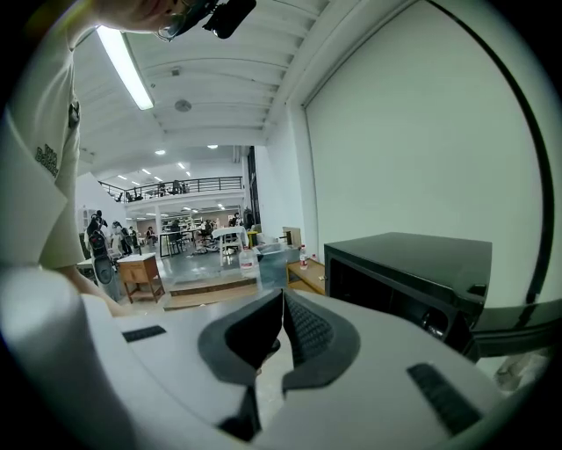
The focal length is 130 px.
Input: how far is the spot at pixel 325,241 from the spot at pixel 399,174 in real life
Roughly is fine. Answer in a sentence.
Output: Measured point to point, the spot at pixel 399,174 and the spot at pixel 325,241 are 1.0 metres apart.
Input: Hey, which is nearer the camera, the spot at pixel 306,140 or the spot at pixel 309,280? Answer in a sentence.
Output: Out of the spot at pixel 306,140 and the spot at pixel 309,280, closest to the camera is the spot at pixel 309,280.
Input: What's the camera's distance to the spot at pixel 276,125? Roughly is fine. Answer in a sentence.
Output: From where the picture was taken, the spot at pixel 276,125 is about 1.8 metres away.
